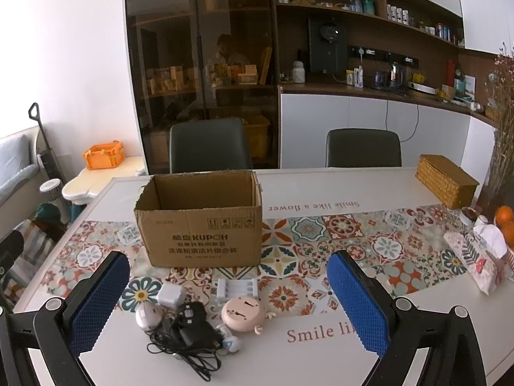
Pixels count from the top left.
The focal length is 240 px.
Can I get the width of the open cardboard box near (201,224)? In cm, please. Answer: About 22.8 centimeters.
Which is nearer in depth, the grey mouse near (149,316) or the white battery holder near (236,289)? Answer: The grey mouse is in front.
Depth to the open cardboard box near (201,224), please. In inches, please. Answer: 16.4 inches or so.
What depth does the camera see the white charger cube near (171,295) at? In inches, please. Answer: Depth: 15.3 inches.
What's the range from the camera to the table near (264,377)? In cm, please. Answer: Close to 26.8 centimeters.
